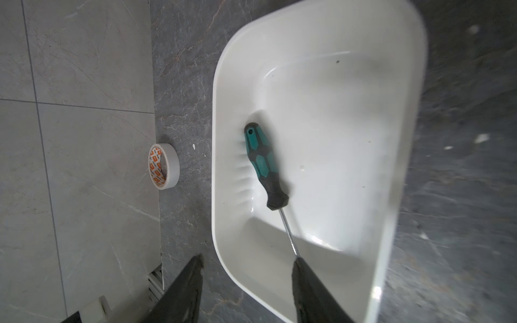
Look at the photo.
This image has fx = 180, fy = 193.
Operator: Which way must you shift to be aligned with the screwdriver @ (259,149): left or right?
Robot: From the hand's current position, the screwdriver @ (259,149) is to the right.
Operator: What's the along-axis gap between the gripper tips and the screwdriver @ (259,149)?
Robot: Looking down the gripper's axis, the fingertips are behind the screwdriver @ (259,149) by 0.127 meters.
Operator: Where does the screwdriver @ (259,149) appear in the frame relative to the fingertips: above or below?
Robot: In the frame, the screwdriver @ (259,149) is above the fingertips.
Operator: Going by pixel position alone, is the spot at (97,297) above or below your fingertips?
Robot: In the shot, the spot at (97,297) is below the fingertips.
